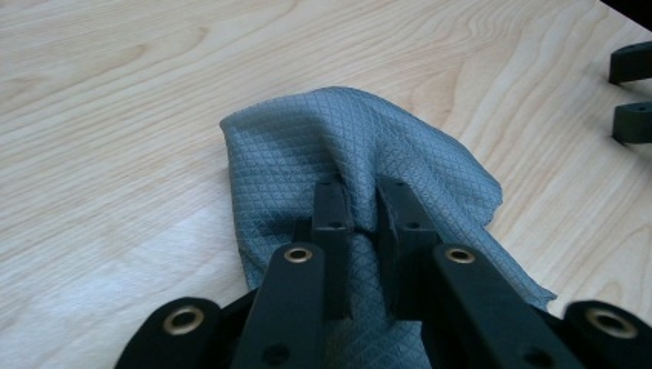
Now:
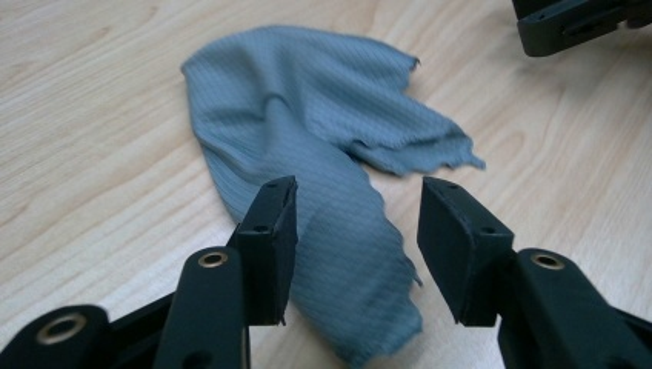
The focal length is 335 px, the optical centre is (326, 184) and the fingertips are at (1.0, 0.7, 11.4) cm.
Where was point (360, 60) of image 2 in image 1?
[448, 173]
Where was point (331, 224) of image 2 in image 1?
out of view
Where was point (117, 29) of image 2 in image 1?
[156, 51]
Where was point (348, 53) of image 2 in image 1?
[436, 158]
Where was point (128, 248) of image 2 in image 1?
out of view
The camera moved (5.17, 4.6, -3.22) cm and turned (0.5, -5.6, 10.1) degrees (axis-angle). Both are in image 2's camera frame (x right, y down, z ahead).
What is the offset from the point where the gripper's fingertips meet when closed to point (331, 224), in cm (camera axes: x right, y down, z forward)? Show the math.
Same point in image 1: out of view, so can't triangulate
Depth by eye ≈ 10.2 cm
Right of the camera = (x - centre x) * depth / focal length = (331 - 326) * 10.2 / 335 = 0.2 cm
Down from the camera = (y - centre y) * depth / focal length = (224 - 184) * 10.2 / 335 = 1.2 cm
From the fingertips = (right, down, depth) - fingertips = (0.2, 1.2, 10.2) - (1.0, 0.7, 11.4) = (-0.8, 0.5, -1.2) cm
Between the fingers? yes
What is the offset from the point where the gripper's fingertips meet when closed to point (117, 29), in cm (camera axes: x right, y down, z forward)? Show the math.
Same point in image 1: (156, 51)
Lens distortion: small
Corrected for the turn = (156, 51) rotated by (-0.5, 5.6, -10.1) degrees = (177, 88)
Parallax in x = 177 - 117 = 60 px
Pixels from centre = 177 - 326 = -149 px
Depth = (focal length * move right - pixels from centre * move ahead) / parallax = (335 * 5.17 - (-149) * (-3.22)) / 60 = (1731.95 - 479.78) / 60 = 1252.17 / 60 = 20.9 cm
Right of the camera = (x - centre x) * depth / focal length = (117 - 326) * 20.9 / 335 = -13.0 cm
Down from the camera = (y - centre y) * depth / focal length = (29 - 184) * 20.9 / 335 = -9.7 cm
From the fingertips = (right, down, depth) - fingertips = (-13.0, -9.7, 20.9) - (1.0, 0.7, 11.4) = (-14.0, -10.4, 9.5) cm
Between the fingers? no
